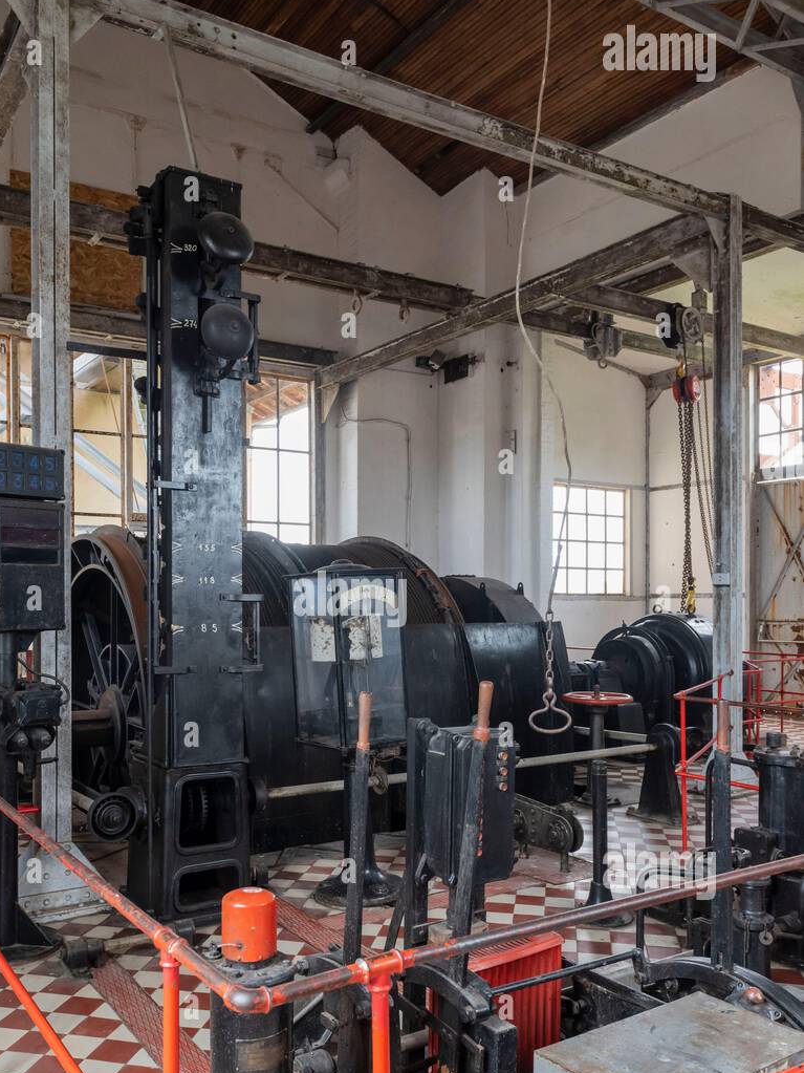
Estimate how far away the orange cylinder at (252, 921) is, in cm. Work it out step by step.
Edge pixels: (249, 887), (249, 966)
Actual size: about 15.1 cm
Size in the image = 966 - 887 = 79 px
Focal length: about 930 px
Distance = focal length * actual size / size in the image = 930 * 15.1 / 79 = 177.8 cm
